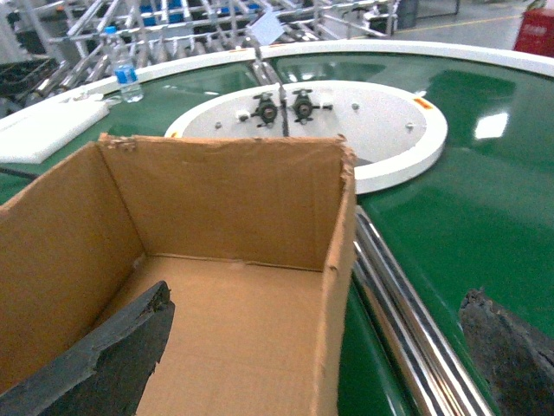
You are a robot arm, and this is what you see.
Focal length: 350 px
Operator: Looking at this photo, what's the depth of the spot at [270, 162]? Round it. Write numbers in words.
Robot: thirty-nine centimetres
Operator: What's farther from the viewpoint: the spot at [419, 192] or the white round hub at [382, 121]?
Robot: the white round hub at [382, 121]
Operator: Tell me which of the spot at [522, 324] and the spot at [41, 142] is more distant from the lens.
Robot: the spot at [41, 142]
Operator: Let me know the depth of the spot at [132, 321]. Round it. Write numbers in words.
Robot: eight centimetres
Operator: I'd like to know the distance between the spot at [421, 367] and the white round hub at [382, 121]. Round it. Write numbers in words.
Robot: seventy-five centimetres
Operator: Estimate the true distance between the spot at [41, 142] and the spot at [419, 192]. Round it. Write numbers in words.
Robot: ninety-three centimetres
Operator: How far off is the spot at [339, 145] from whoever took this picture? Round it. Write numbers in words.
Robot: thirty-seven centimetres
